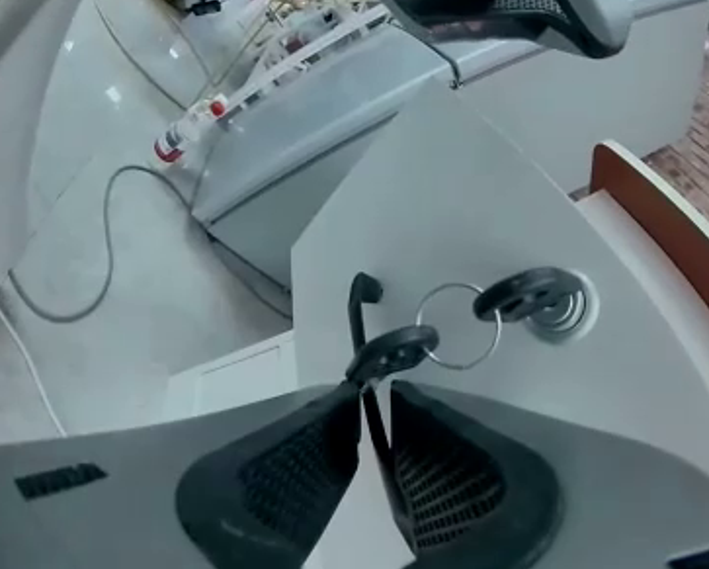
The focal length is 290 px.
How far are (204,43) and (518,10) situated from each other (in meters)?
1.445

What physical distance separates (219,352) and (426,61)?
0.747m

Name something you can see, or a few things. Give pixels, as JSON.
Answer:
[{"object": "thin dark key", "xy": [389, 356]}]

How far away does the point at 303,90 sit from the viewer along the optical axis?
684 millimetres

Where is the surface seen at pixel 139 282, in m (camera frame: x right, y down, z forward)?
(-0.412, 0.008, 0.506)

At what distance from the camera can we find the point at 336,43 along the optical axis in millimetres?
766

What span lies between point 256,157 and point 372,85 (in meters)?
0.298

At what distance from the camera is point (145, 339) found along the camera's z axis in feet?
1.581

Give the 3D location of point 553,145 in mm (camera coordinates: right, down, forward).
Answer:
(509, -340, 602)

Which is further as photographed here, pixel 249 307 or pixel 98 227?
pixel 249 307

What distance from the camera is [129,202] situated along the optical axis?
0.526 m

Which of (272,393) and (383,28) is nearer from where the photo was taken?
(272,393)

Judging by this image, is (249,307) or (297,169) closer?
(297,169)

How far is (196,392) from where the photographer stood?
0.450 metres

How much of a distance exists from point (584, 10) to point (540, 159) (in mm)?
708

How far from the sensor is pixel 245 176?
591 millimetres

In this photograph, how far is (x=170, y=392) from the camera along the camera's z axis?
1.571 ft

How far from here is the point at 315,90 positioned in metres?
0.645
